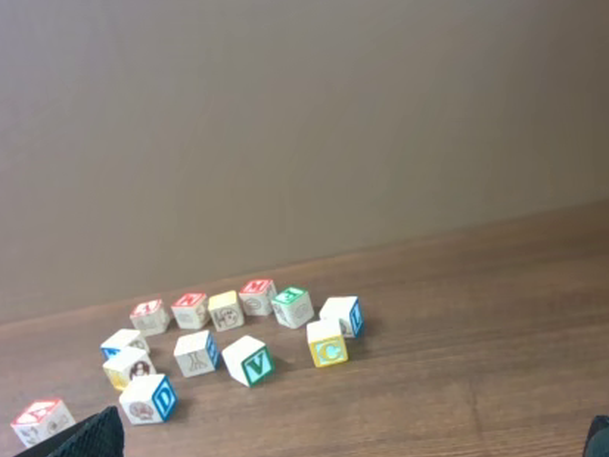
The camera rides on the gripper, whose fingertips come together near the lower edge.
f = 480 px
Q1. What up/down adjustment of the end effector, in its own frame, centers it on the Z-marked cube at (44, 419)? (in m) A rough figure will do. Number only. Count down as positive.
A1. 0.21

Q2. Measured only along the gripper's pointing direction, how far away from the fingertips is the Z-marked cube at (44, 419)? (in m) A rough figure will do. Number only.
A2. 0.23

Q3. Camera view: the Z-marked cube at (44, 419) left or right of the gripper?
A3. left

